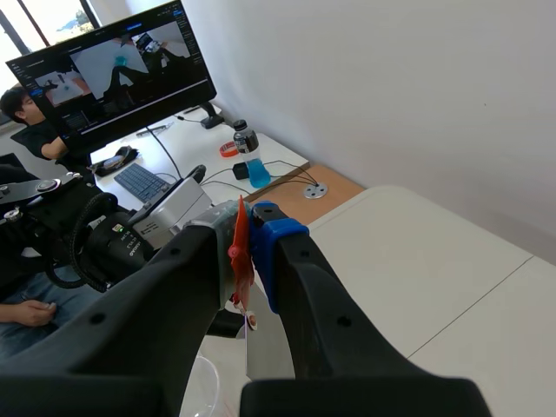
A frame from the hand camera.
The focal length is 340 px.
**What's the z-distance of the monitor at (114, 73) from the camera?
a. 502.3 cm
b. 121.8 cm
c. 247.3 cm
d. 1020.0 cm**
b

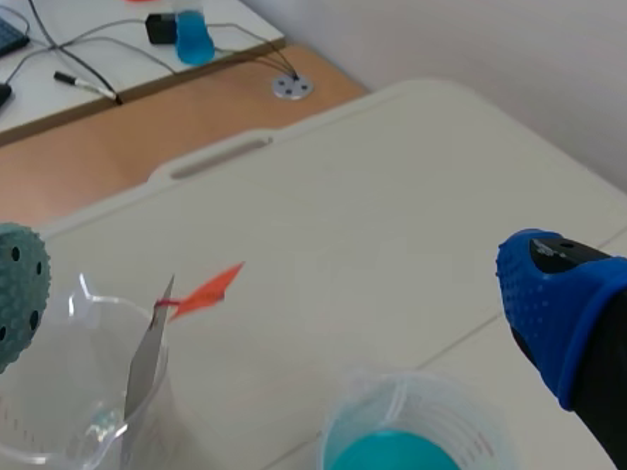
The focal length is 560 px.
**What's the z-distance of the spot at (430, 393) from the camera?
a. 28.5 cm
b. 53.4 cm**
a

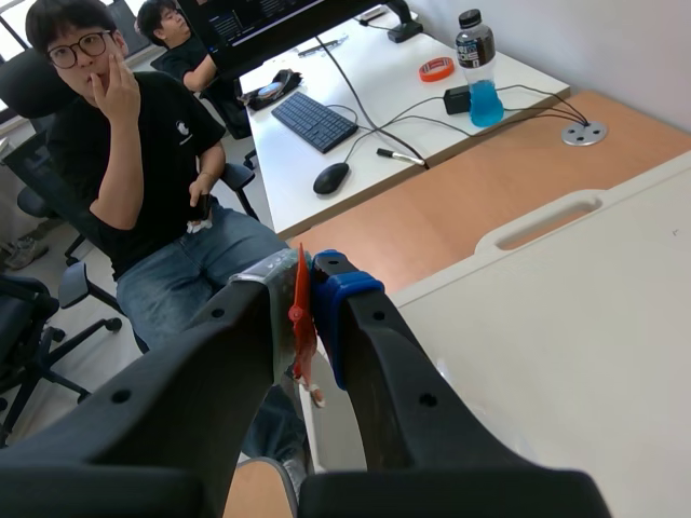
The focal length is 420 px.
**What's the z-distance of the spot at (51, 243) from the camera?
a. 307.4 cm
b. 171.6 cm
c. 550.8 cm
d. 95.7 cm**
a

